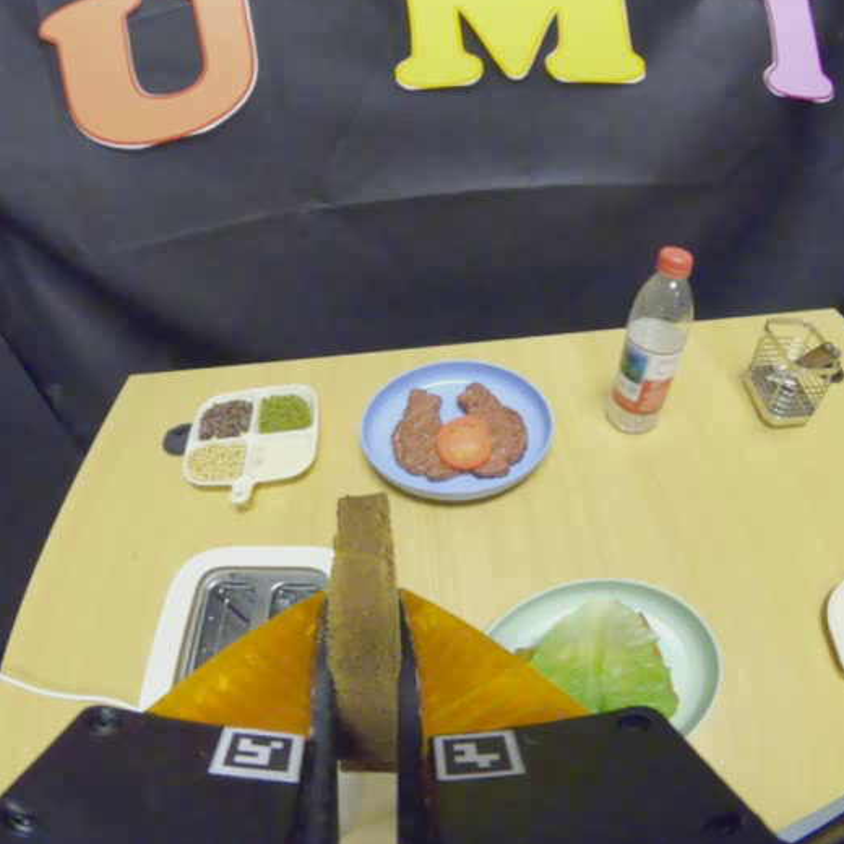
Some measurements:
- 130 millimeters: is the plate near x=445, y=375 wider than that? Return a boolean.
- true
- The plate near x=445, y=375 is how far from the camera?
- 627 millimeters
- Estimate depth: the bottle near x=661, y=314.
- 437 millimeters
